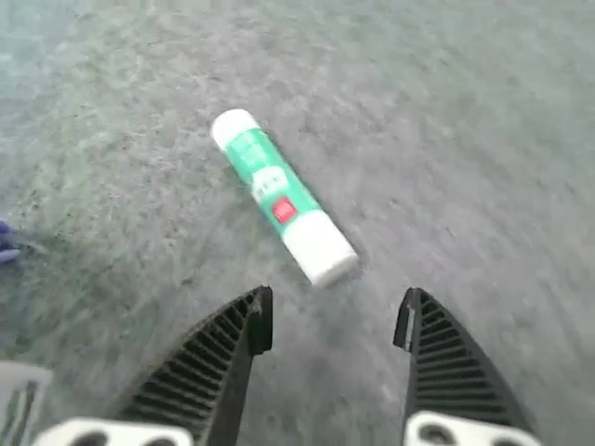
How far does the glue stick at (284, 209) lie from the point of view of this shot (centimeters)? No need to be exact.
16
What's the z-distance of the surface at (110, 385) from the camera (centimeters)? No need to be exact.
15
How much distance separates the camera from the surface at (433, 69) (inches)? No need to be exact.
9
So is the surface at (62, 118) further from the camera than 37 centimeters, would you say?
No
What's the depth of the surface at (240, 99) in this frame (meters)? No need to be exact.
0.21
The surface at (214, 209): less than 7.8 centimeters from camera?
No
